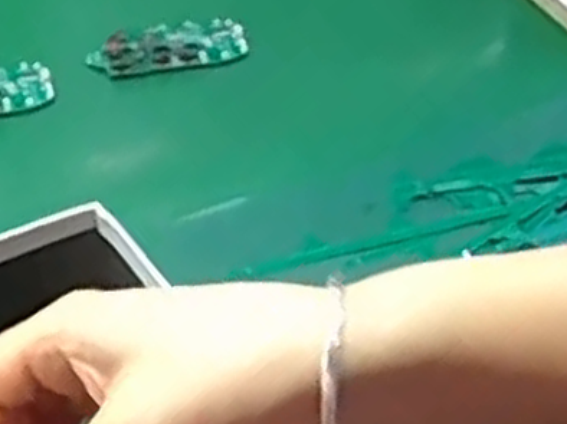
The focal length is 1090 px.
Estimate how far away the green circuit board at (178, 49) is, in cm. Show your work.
Edge pixels: (85, 61), (248, 41)
True size ≈ 10.4 cm
Size in the image = √((248 − 85)² + (61 − 41)²) = 164 px
Depth = focal length × true size ÷ size in the image = 1090 × 10.4 ÷ 164 = 69.1 cm
